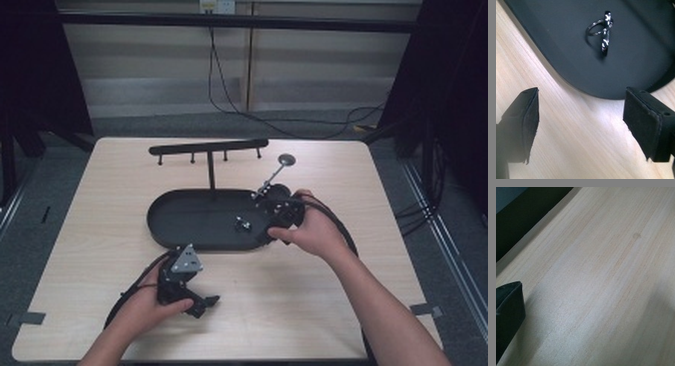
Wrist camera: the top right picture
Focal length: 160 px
Operator: How far is the surface at column 500, row 107 from me, looking through this camera, in meters? A rough figure will do. Tell me briefly.
Robot: About 0.17 meters from the camera.
Operator: What's the depth of the surface at column 670, row 54 in this frame, in meters? A rough figure will do. Tell me briefly.
Robot: Roughly 0.19 meters from the viewpoint.
Operator: If you measured straight from the surface at column 587, row 37 to the surface at column 670, row 54 with a ruler, what would you get, in meters? A rough figure will do. Tell me briefly.
Robot: I get 0.09 meters.
Operator: Compute the norm of the vector from the surface at column 600, row 119 to the surface at column 500, row 107. Measure in meters. A rough figure will do. Tell me briefly.
Robot: About 0.11 meters apart.
Operator: What's the range from the camera to the surface at column 587, row 37, in meters? A rough figure will do. Tell me briefly.
Robot: I'd say 0.18 meters.
Operator: Depth of the surface at column 600, row 119 from the viewer, in meters? A rough figure will do. Tell me briefly.
Robot: That's 0.18 meters.
